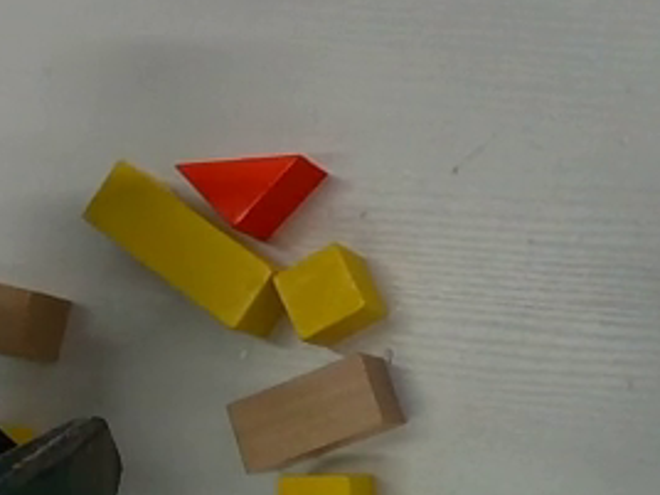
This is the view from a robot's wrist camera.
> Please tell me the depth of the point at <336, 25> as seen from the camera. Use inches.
approx. 14.1 in
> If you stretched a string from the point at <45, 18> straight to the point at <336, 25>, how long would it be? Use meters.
approx. 0.126 m
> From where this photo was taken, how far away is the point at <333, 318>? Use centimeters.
approx. 31.2 cm
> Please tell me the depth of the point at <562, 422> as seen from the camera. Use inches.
approx. 11.9 in
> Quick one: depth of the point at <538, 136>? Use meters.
approx. 0.324 m
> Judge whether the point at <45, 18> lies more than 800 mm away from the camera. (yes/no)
no
